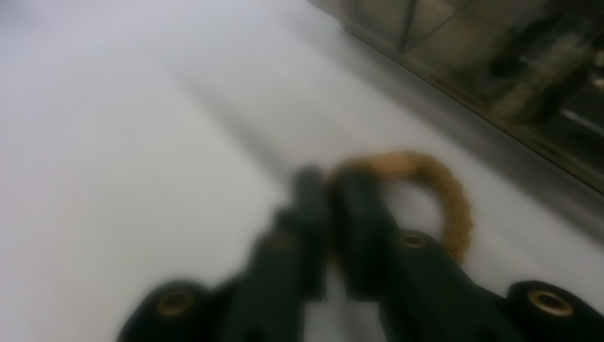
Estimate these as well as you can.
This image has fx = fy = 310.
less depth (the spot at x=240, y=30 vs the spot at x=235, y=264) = spot at x=235, y=264
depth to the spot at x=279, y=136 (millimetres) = 139
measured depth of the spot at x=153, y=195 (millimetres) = 126
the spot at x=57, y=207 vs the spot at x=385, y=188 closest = spot at x=385, y=188
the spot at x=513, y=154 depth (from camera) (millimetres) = 129
